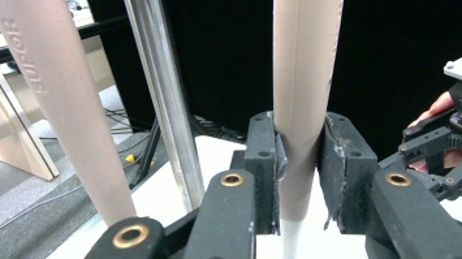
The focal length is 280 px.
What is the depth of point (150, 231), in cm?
5.8
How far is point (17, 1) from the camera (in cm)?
7.8
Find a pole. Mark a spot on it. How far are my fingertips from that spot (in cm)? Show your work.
Where the fingertips would meet: pixel (298, 133), depth ~ 11.4 cm
Pole: pixel (155, 76), depth ~ 14.5 cm
Forward = object depth - fingertip depth = 14.5 - 11.4 = 3.1 cm
Right of the fingertips ~ -7.1 cm
Down from the fingertips ~ -2.7 cm
Distance = sqrt(forward**2 + right**2 + down**2) = sqrt(3.1**2 + (-7.1)**2 + (-2.7)**2) = 8.2 cm
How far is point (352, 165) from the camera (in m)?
0.08
